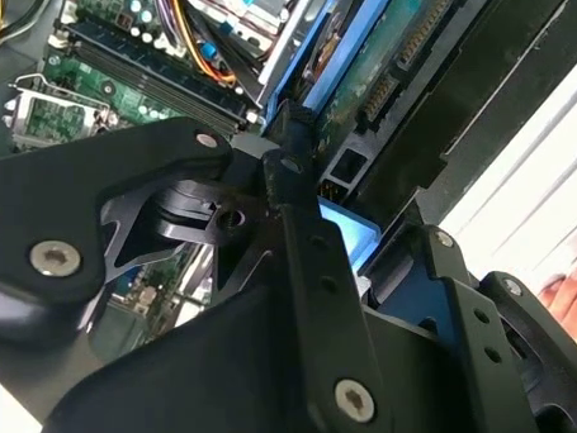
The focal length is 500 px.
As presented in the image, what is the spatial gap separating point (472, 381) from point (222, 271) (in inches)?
2.18

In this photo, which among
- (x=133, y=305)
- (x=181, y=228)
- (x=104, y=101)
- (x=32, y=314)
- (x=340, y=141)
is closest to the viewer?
(x=32, y=314)

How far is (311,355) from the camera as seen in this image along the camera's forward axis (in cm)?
7.0

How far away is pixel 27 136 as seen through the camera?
0.387 m

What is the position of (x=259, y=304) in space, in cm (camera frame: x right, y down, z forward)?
(-0.5, 1.4, 8.4)

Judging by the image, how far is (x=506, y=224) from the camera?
429mm

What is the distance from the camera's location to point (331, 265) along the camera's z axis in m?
0.089

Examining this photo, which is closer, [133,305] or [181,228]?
[181,228]

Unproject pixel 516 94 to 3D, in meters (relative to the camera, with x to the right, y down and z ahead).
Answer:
(0.091, -0.049, 0.194)

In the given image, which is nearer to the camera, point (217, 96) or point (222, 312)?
point (222, 312)

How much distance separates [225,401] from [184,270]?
34.4 centimetres

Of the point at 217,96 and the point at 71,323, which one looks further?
the point at 217,96

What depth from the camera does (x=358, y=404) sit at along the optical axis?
6.8cm

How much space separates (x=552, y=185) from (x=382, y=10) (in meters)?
0.331

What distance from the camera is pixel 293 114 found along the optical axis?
15.2 centimetres

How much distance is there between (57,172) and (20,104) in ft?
1.095

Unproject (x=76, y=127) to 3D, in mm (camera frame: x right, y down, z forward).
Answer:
(-169, -72, 401)

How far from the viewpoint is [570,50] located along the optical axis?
0.182m

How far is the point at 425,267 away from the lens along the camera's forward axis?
11.6 cm

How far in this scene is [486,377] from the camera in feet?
0.268

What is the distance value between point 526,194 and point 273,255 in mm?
377

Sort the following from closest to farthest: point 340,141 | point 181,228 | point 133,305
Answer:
point 181,228
point 340,141
point 133,305

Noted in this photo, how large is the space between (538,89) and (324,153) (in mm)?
110
